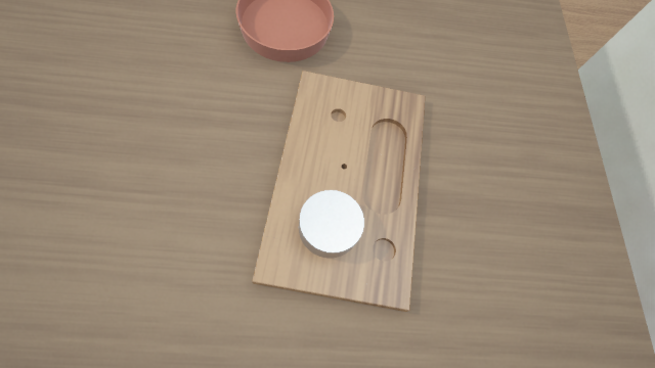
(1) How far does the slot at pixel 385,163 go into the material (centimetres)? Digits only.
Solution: 0.5
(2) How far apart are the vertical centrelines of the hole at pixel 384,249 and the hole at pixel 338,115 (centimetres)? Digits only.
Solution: 11.6
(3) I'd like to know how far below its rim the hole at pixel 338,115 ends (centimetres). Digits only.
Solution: 0.5
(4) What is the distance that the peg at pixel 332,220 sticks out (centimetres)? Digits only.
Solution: 1.8
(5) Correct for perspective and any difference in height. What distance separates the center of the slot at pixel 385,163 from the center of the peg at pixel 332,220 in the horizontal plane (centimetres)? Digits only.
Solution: 7.0
